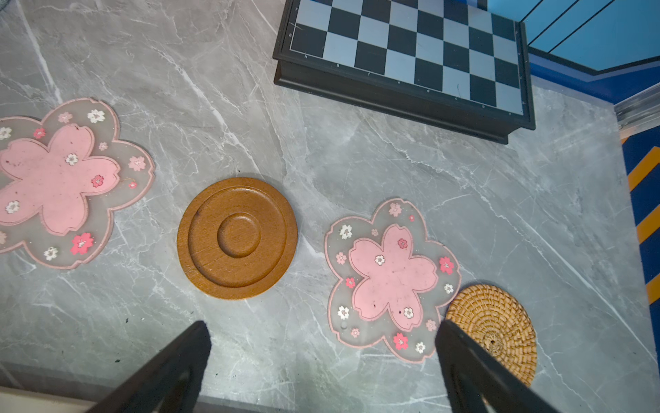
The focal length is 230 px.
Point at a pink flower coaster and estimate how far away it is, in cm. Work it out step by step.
Position in the image: (395, 270)
Endpoints: (326, 259), (456, 294)
Size in the image = sqrt((456 - 326)^2 + (294 - 259)^2) = 135 px
Physical size ≈ 14.7 cm
Distance from the camera = focal length * physical size / size in the image = 230 * 14.7 / 135 = 25.0 cm
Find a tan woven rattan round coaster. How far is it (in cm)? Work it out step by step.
Position in the image: (489, 314)
Endpoints: (460, 291), (536, 355)
Size in the image = sqrt((536 - 460)^2 + (355 - 291)^2) = 99 px
Physical size ≈ 10.0 cm
Distance from the camera = focal length * physical size / size in the image = 230 * 10.0 / 99 = 23.2 cm
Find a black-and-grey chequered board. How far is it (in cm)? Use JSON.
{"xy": [443, 46], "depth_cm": 28.4}
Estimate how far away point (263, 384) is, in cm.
20.6
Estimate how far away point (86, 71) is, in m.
0.241
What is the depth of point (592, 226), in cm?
30.6
